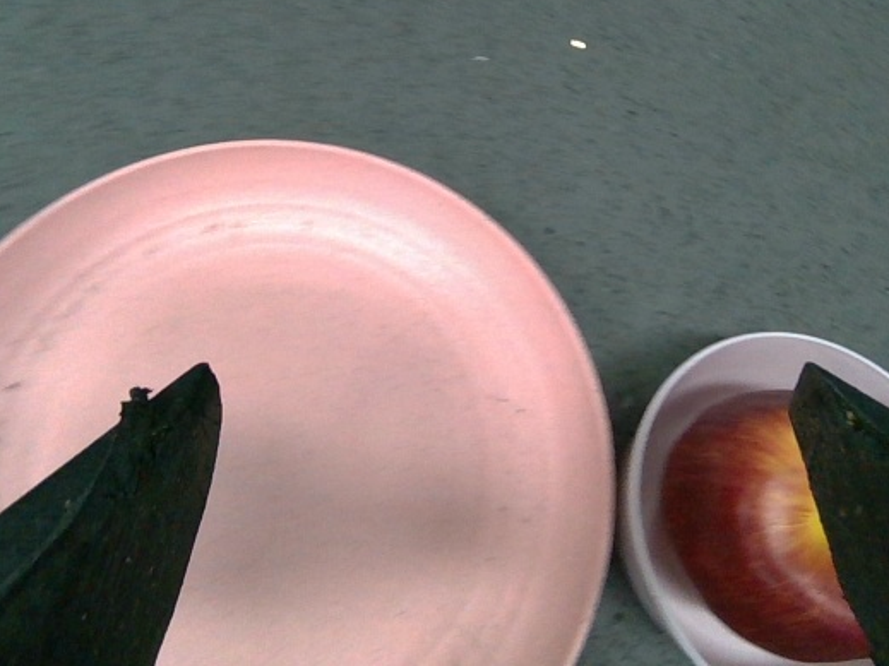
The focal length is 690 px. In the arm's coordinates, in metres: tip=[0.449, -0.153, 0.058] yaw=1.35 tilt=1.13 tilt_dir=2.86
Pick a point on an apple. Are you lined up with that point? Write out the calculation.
Apple: at (739, 511)
Going straight down, the gripper lands at: (401, 571)
Offset right in the image ~ 0.089 m
Offset up in the image ~ 0.009 m
Image right, in the arm's axes = (cos(yaw), sin(yaw)) = (cos(1.35), sin(1.35)) = (0.219, 0.976)
Image up, in the arm's axes = (-sin(yaw), cos(yaw)) = (-0.976, 0.219)
Move = offset right * image right + offset up * image up = 0.089 * (0.219, 0.976) + 0.009 * (-0.976, 0.219) = (0.011, 0.089) m
Target = tip + move = (0.449, -0.153) + (0.011, 0.089) = (0.460, -0.064) m
Distance to move = sqrt(0.011**2 + 0.089**2) = 0.090 m
Lined up (within 0.02 m)? 0.090 >= 0.02, so no
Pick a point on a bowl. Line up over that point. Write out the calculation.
Bowl: at (754, 362)
Going straight down, the gripper lands at: (401, 571)
Offset right in the image ~ 0.122 m
Offset up in the image ~ 0.068 m
Image right, in the arm's axes = (cos(yaw), sin(yaw)) = (cos(1.35), sin(1.35)) = (0.219, 0.976)
Image up, in the arm's axes = (-sin(yaw), cos(yaw)) = (-0.976, 0.219)
Move = offset right * image right + offset up * image up = 0.122 * (0.219, 0.976) + 0.068 * (-0.976, 0.219) = (-0.040, 0.134) m
Target = tip + move = (0.449, -0.153) + (-0.040, 0.134) = (0.409, -0.019) m
Distance to move = sqrt((-0.040)**2 + 0.134**2) = 0.140 m
Already lined up (within 0.02 m)? 0.140 >= 0.02, so no
